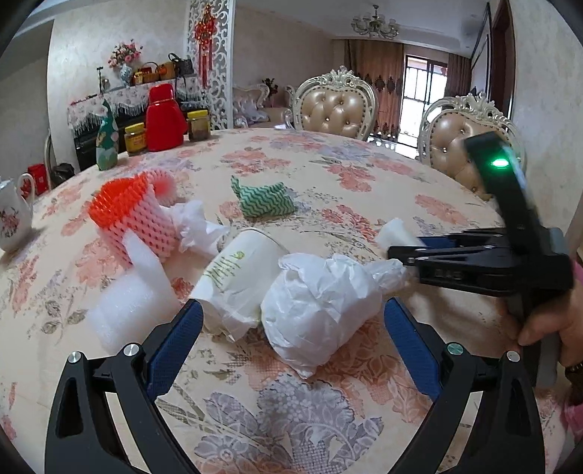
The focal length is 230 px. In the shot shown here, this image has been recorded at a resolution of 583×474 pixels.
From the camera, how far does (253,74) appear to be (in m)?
3.009

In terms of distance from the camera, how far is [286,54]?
3.305 meters

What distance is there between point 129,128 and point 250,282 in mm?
822

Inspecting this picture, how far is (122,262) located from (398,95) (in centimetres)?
565.0

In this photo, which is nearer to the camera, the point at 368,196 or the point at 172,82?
the point at 368,196

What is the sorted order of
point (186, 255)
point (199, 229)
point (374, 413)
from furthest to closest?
point (186, 255), point (199, 229), point (374, 413)

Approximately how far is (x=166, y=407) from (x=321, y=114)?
4.654 feet

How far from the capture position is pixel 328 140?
737 millimetres

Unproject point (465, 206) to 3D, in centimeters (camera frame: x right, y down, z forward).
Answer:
(36.3, -6.5, 38.2)

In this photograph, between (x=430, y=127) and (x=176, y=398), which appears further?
(x=430, y=127)

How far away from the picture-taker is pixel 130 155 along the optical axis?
652 millimetres

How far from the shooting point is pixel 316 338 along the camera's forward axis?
116 mm

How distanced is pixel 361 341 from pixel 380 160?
1.793ft

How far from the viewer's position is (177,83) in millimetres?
1936

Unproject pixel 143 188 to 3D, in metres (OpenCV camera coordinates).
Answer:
(-0.144, -0.047, 0.188)

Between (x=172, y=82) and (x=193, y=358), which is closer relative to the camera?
(x=193, y=358)

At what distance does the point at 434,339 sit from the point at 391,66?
577.6cm

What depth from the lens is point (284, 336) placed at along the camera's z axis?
0.121 m

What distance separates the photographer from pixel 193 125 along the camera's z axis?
70.1 centimetres

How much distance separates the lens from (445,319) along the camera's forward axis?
0.173 m

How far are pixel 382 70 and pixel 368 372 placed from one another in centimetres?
581.9

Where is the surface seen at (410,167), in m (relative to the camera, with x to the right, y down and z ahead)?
(0.330, -0.194, 0.561)

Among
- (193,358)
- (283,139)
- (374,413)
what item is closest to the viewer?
(374,413)
